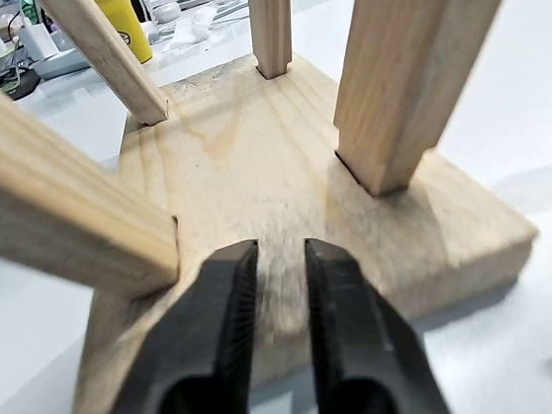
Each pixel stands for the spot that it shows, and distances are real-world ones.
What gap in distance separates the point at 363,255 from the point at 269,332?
3.9cm

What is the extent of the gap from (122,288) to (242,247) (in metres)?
0.04

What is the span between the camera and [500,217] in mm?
100

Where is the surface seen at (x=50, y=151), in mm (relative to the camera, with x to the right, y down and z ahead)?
(-63, -15, 86)

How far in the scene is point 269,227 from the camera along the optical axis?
0.12 meters

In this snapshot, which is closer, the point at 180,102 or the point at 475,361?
the point at 475,361

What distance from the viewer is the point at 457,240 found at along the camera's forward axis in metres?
0.10

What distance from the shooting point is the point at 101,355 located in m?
0.09

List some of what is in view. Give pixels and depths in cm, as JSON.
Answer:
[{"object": "seat board", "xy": [252, 158], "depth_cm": 16.0}]

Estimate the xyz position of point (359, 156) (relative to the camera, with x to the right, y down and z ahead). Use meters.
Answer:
(0.033, -0.020, 0.121)

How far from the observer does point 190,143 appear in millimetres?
190

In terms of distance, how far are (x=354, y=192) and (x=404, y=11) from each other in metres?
0.06

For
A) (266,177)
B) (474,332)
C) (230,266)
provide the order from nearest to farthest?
(230,266), (474,332), (266,177)

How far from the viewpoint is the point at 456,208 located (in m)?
0.10

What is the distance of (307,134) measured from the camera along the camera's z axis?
0.16 meters

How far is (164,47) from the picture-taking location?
53.2 cm

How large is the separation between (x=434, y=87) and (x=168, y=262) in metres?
0.10

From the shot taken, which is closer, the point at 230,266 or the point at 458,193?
the point at 230,266
